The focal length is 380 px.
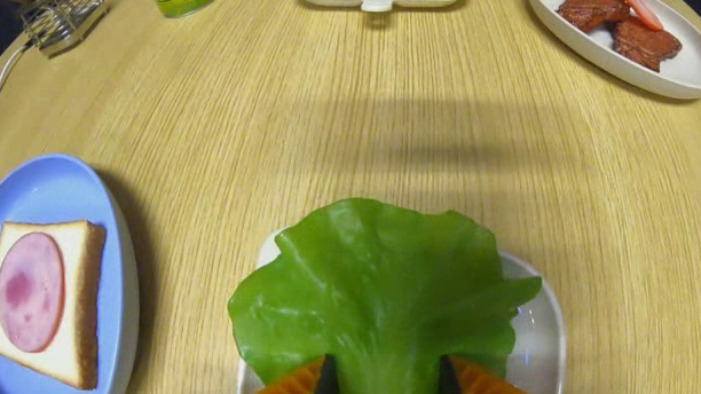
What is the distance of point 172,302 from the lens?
0.187 metres

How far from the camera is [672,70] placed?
0.728 ft

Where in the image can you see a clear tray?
(545, 336)

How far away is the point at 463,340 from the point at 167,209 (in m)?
0.188

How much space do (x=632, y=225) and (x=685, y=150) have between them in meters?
0.103

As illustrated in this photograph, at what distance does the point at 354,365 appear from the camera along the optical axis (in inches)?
5.14

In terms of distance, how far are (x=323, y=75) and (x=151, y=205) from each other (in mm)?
154

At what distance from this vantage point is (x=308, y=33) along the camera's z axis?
0.279m

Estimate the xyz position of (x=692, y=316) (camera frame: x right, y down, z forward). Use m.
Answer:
(0.202, 0.080, 0.143)

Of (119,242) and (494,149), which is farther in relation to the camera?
(494,149)

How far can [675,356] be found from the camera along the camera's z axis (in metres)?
0.134

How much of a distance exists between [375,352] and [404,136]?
0.470ft

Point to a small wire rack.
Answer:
(64,9)

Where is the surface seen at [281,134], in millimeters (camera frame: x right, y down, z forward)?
(-44, -45, 232)

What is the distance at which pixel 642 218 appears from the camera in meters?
0.178

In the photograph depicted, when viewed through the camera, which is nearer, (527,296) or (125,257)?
(527,296)

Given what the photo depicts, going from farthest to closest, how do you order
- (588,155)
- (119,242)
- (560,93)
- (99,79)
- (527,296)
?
(99,79) > (560,93) > (588,155) > (119,242) > (527,296)

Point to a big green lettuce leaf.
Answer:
(379,301)

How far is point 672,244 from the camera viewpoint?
0.167m

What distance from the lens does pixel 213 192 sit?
0.713 feet

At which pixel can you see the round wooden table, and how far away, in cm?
(379, 129), 22.5 cm
